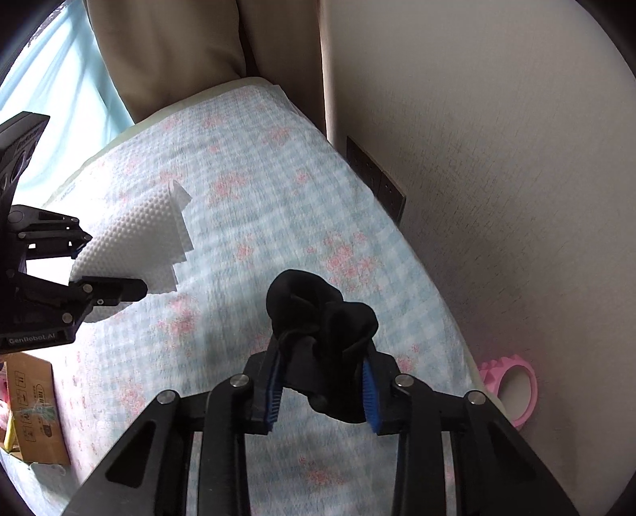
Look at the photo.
Input: What distance separates the spot at pixel 372,186 from the camera?
(A) 50.9 centimeters
(B) 93.9 centimeters
Output: A
Input: In this picture, how far from the camera is the spot at pixel 440,254?
(A) 35.9 centimeters
(B) 70.9 centimeters
Output: A
Input: What's the distance from my viewpoint to the spot at pixel 426,251?
(A) 25.0 centimeters
(B) 39.2 centimeters
(C) 10.2 centimeters
(D) 16.0 centimeters
Output: B
